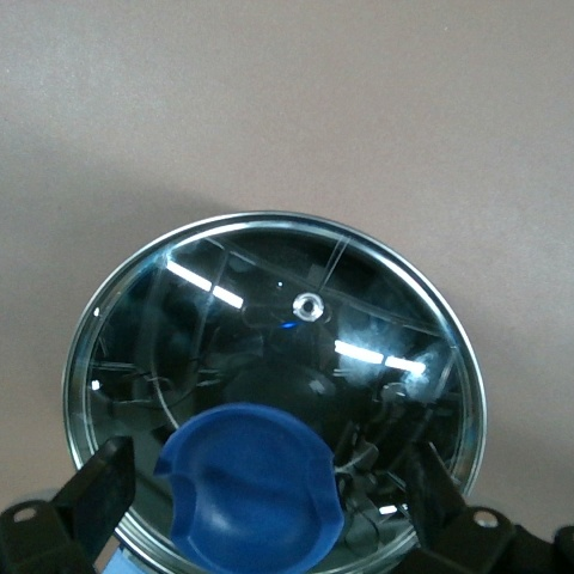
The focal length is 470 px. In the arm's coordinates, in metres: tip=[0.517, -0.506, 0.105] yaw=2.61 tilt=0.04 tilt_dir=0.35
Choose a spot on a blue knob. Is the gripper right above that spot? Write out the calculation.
Blue knob: at (251, 486)
Where the gripper would land: (271, 467)
Offset right in the image: about -0.004 m
Offset up in the image: about 0.005 m (measured in the arm's xy plane; from this camera angle, the point appears below the landing spot)
Image right, in the arm's axes = (cos(yaw), sin(yaw)) = (cos(2.61), sin(2.61)) = (-0.862, 0.507)
Image up, in the arm's axes = (-sin(yaw), cos(yaw)) = (-0.507, -0.862)
Move = offset right * image right + offset up * image up = -0.004 * (-0.862, 0.507) + 0.005 * (-0.507, -0.862) = (0.001, -0.006) m
Target = tip + move = (0.517, -0.506) + (0.001, -0.006) = (0.518, -0.512) m
Distance to move = sqrt(0.001^2 + (-0.006)^2) = 0.006 m
Lined up (within 0.02 m)? 0.006 < 0.02, so yes
